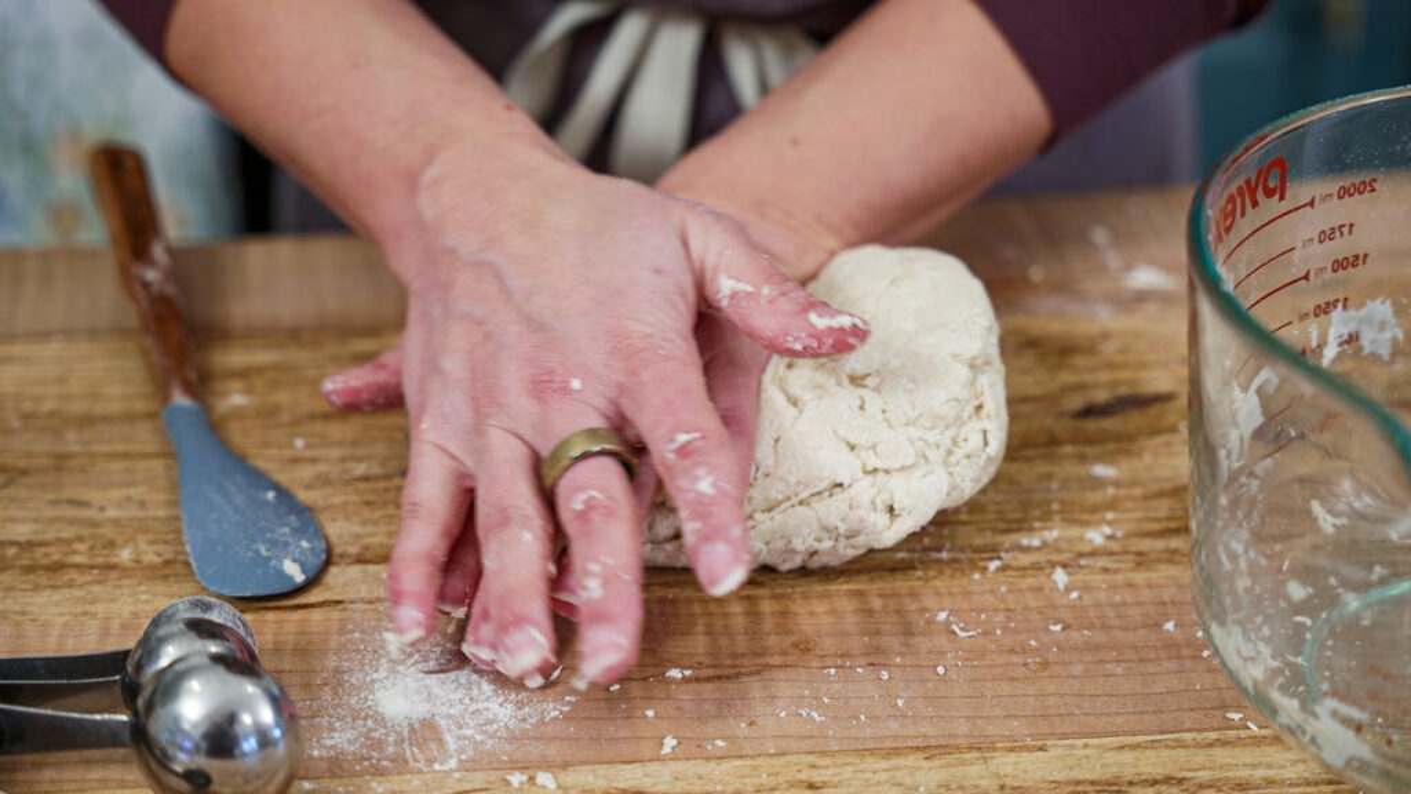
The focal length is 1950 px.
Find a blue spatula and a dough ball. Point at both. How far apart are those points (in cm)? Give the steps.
Blue spatula: at (212, 476), depth ≈ 65.3 cm
Dough ball: at (872, 415), depth ≈ 62.5 cm
Difference in the image plane ≈ 22.0 cm
Depth difference = 65.3 − 62.5 = 2.8 cm
Straight-line distance = √(difference in the image plane² + depth difference²) = √(22.0² + 2.8²) = 22.2 cm
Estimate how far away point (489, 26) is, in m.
0.81
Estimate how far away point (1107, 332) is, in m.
0.75
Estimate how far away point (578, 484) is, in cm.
55.9
